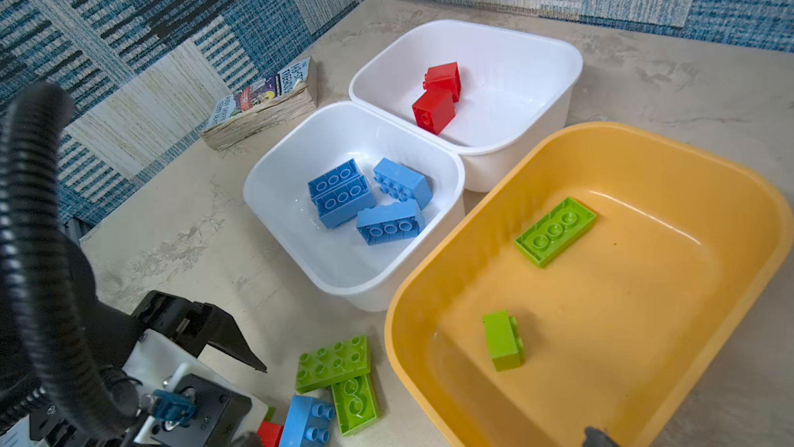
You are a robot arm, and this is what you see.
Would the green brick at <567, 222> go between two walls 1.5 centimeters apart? no
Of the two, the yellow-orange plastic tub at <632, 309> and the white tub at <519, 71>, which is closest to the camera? the yellow-orange plastic tub
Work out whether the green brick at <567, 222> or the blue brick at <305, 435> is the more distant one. the green brick
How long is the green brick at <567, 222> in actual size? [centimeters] around 6.6 centimeters
